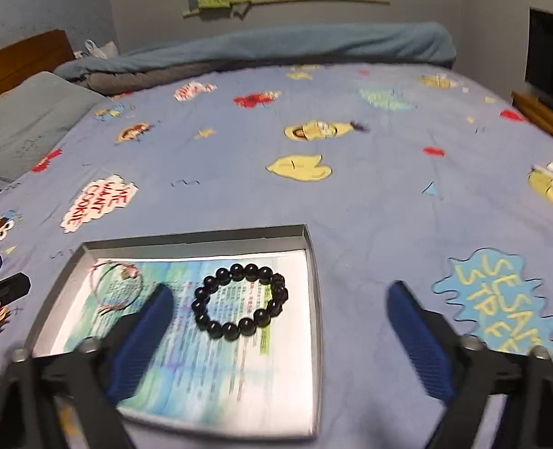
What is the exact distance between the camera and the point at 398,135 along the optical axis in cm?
45.8

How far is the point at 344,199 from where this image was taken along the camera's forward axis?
345mm

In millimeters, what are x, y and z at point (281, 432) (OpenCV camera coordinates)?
(3, 149, 160)

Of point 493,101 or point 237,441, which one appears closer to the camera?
point 237,441

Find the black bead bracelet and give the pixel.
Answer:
(240, 300)

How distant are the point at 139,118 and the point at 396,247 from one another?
2.555 ft

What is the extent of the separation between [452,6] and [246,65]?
1943mm

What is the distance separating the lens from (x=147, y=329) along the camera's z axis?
0.087 meters

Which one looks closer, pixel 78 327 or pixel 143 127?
pixel 78 327

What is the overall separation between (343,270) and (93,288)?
29.2cm

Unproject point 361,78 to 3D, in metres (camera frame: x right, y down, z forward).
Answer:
(0.260, -0.444, 0.747)

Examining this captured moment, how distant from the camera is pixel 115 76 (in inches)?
38.58

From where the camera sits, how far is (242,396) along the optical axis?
0.186 meters

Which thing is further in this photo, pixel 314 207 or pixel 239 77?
pixel 239 77

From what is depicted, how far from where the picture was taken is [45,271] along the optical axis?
1.030 ft

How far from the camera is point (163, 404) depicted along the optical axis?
0.596 feet

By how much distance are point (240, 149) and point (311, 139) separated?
0.129 meters

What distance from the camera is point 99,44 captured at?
1495 mm
